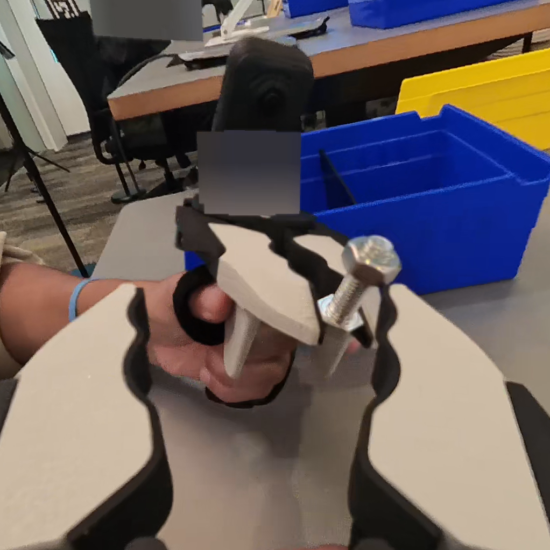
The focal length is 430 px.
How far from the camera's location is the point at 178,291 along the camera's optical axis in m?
0.20

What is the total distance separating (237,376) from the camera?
0.19 metres

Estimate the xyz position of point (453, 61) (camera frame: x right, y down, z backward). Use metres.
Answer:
(0.284, -0.331, -0.738)

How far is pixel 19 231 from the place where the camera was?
9.570ft

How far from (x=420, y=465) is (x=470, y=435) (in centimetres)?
1.2

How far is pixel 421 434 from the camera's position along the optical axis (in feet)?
0.24

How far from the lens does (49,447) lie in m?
0.07

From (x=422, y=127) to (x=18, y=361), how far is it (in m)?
0.48

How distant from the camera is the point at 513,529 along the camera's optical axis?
6.0 centimetres

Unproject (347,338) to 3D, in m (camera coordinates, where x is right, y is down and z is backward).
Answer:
(0.031, 0.028, -0.182)

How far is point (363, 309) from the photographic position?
16.2 centimetres

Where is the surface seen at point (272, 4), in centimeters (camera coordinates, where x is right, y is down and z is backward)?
(-1.0, -92.7, -162.5)

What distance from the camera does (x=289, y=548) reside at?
0.22 meters

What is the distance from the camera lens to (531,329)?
331 mm
